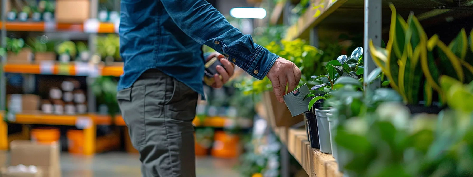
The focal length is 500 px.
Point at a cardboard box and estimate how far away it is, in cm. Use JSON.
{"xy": [279, 112], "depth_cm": 210.8}
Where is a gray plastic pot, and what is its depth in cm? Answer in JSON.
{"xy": [333, 134], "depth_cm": 119.8}
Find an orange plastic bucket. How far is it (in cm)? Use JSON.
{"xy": [45, 135], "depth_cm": 477.2}
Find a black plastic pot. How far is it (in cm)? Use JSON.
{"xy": [311, 129], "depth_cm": 148.6}
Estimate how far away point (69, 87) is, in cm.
483.8
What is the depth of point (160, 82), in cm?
172.3
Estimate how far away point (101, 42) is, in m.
4.847
